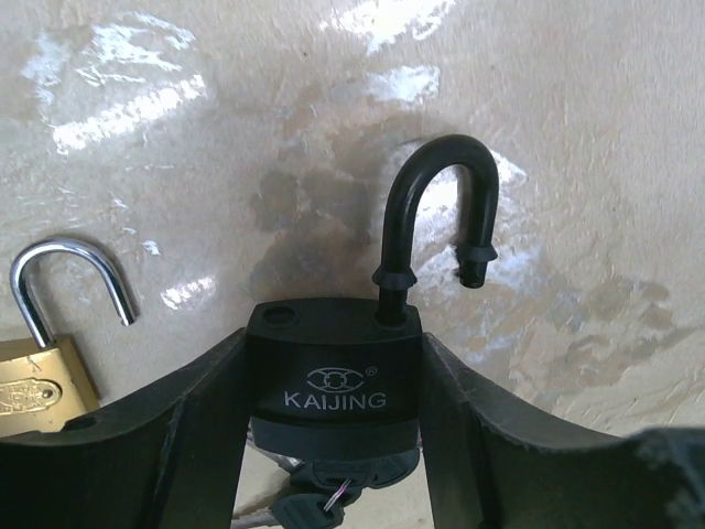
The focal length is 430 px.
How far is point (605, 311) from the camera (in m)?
0.163
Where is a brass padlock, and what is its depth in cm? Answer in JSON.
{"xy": [47, 390], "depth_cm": 14.3}
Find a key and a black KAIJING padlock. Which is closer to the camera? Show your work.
Key: at (297, 509), depth ≈ 16.8 cm
Black KAIJING padlock: at (336, 360), depth ≈ 12.0 cm
Depths: 12.0 < 16.8
Closer to the camera: black KAIJING padlock
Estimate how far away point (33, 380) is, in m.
0.141
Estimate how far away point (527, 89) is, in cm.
12.8
